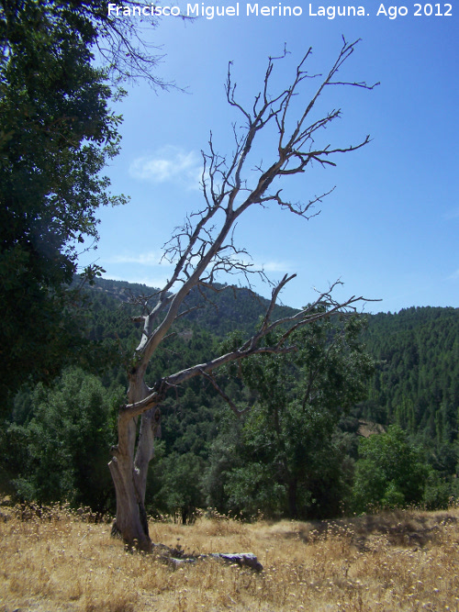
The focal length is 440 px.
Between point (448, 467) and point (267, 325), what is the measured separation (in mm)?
73930

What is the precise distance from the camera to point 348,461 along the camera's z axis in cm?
2930

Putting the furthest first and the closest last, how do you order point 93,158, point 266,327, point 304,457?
point 304,457 → point 266,327 → point 93,158

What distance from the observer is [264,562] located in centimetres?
918

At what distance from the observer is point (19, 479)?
1880 centimetres

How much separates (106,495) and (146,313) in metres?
13.0

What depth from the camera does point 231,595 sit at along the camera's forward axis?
6016 mm

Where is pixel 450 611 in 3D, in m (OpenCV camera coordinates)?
(2.74, 3.80, 5.45)

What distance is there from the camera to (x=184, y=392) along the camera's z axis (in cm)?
6069

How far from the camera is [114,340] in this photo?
685cm

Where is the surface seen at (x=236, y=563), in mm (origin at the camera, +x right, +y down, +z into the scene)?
(120, 4511, 7676)

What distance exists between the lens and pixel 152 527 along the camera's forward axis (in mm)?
12547

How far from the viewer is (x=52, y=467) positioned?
1897 cm

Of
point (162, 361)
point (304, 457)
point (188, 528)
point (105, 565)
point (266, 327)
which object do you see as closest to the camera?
point (105, 565)

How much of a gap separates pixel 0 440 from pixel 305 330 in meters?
11.2

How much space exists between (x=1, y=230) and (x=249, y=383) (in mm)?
13115

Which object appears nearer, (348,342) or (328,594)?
(328,594)

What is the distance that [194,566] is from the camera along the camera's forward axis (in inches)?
291

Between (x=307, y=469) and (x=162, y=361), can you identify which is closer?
(x=307, y=469)

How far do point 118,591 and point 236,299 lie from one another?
6840mm

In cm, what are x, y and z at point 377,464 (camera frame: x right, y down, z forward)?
(782, 837, 2314)

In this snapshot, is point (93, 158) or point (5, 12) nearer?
point (5, 12)

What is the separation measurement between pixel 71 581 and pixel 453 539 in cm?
928
